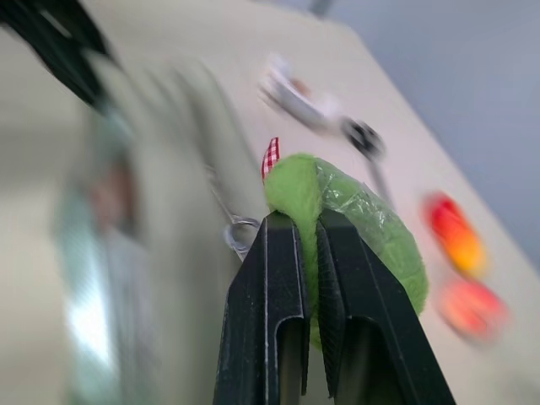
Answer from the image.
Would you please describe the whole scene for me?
A black two-fingered gripper is holding a soft green item with a red and white checked loop and a metal ring nearby. Behind it is a pale tabletop with several blurry objects, including red and yellow fruit-like items, a dark-headed utensil and a small white item. A large, blurry, pale and shiny object fills much of the left side.
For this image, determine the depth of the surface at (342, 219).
8 cm
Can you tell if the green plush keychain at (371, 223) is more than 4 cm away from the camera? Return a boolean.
true
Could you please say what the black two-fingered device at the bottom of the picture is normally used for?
Gripping and picking up objects
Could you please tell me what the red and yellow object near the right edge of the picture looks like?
A blurry, rounded, fruit-like object
